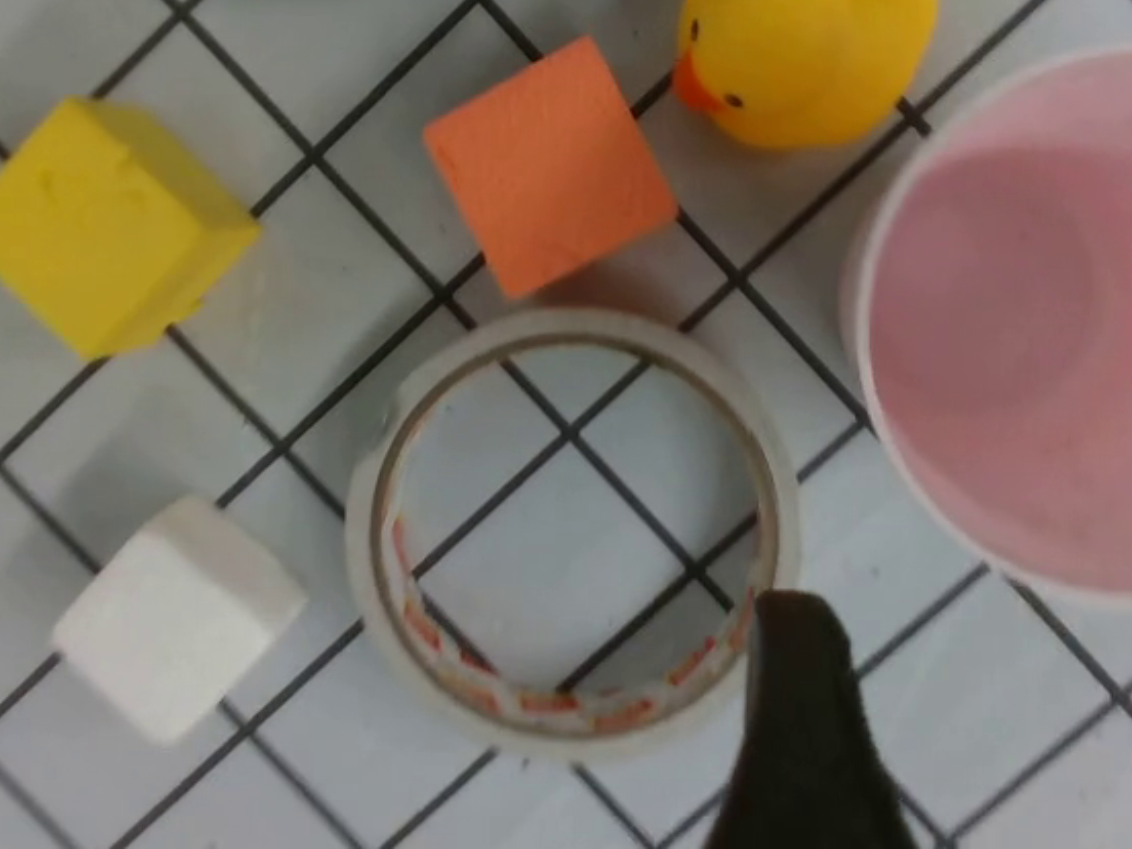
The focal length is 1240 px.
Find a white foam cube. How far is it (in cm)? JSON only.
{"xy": [189, 603], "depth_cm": 24.4}
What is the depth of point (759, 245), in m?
0.265
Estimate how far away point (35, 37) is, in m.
0.268
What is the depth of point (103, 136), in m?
0.232
